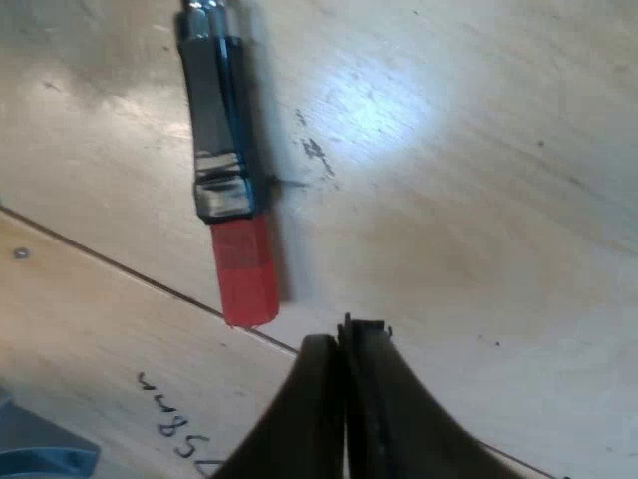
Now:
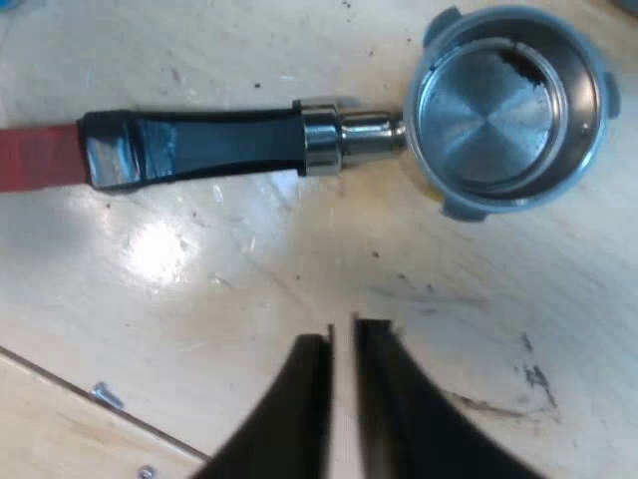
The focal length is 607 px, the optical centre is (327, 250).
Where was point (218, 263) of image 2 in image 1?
[43, 71]
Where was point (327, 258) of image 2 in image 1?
[126, 57]
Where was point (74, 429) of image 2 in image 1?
out of view
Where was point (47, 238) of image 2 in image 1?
out of view
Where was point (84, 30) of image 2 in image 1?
out of view
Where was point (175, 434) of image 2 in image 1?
[39, 221]
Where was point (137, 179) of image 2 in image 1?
out of view
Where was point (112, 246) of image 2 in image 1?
out of view
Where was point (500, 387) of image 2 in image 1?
[285, 161]
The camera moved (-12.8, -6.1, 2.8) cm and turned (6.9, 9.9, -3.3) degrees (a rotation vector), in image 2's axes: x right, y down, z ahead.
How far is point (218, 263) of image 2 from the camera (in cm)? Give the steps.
In image 1: (43, 71)
Lens distortion: small
With the camera's turn undone = (43, 71) rotated by (-6.9, -9.9, 3.3) degrees = (-76, 114)
Parallax in x = -76 - 218 = -294 px
Pixels from centre = -76 - 327 = -403 px
Depth = (focal length · move right - pixels from centre · move ahead) / parallax = (607 · (-12.8) - (-403) · 2.8) / (-294) = (-7769.6 - (-1128.4)) / (-294) = -6641.2 / (-294) = 22.6 cm
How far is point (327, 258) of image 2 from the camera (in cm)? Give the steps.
In image 1: (126, 57)
Lens distortion: small
With the camera's turn undone = (126, 57) rotated by (-6.9, -9.9, 3.3) degrees = (21, 109)
Parallax in x = 21 - 327 = -306 px
Pixels from centre = 21 - 327 = -306 px
Depth = (focal length · move right - pixels from centre · move ahead) / parallax = (607 · (-12.8) - (-306) · 2.8) / (-306) = (-7769.6 - (-856.8)) / (-306) = -6912.8 / (-306) = 22.6 cm
